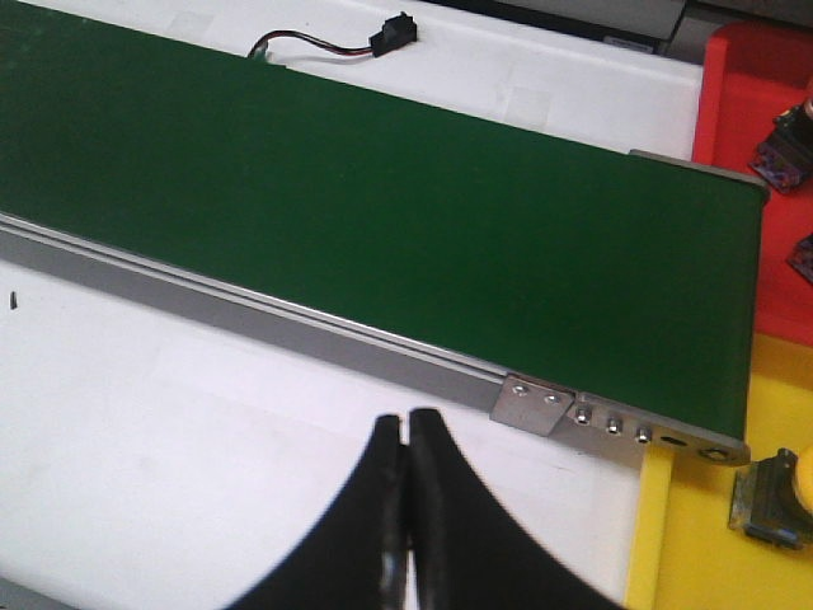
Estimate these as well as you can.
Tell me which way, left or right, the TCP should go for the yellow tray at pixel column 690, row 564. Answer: right
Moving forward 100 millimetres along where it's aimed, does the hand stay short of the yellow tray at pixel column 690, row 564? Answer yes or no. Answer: yes
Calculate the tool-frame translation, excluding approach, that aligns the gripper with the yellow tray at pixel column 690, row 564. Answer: right 143 millimetres and down 173 millimetres
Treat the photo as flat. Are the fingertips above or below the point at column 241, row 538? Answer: above
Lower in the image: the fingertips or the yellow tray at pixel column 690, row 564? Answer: the yellow tray at pixel column 690, row 564
